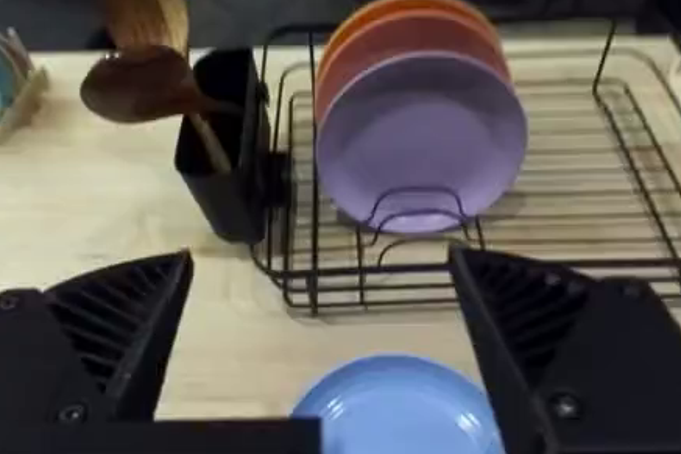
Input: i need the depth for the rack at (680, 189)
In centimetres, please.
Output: approx. 53.5 cm
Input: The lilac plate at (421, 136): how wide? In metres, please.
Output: approx. 0.174 m
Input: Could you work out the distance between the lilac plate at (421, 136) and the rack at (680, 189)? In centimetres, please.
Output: approx. 25.9 cm
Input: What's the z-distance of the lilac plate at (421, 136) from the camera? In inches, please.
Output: approx. 19.4 in
